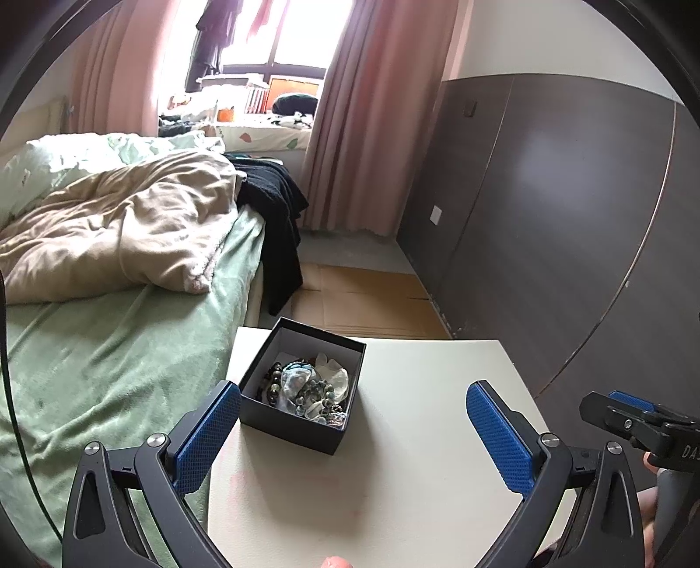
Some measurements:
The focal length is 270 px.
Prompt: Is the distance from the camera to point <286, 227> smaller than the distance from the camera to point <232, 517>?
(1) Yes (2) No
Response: (2)

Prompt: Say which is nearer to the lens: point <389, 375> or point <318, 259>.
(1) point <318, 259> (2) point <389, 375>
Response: (2)

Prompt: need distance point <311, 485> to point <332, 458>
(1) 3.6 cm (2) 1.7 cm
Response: (1)

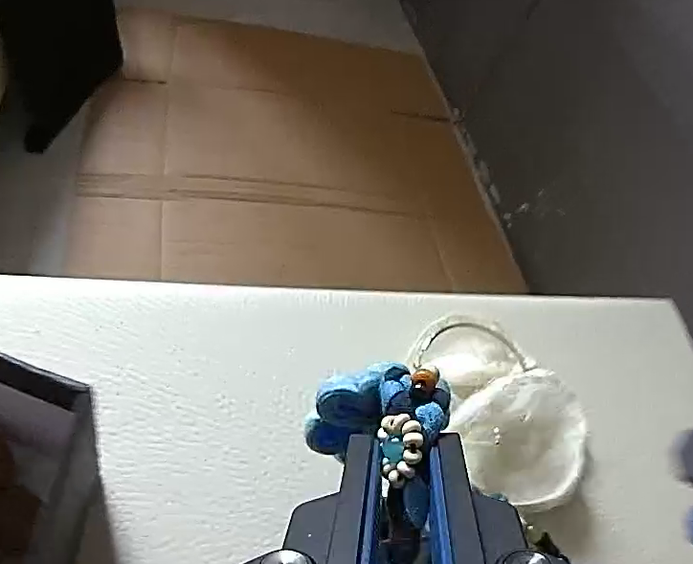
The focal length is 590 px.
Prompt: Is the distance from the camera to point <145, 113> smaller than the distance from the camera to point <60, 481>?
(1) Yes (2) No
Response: (2)

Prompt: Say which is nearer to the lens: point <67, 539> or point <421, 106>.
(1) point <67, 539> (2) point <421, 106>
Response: (1)

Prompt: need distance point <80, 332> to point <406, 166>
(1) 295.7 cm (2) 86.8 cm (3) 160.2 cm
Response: (2)

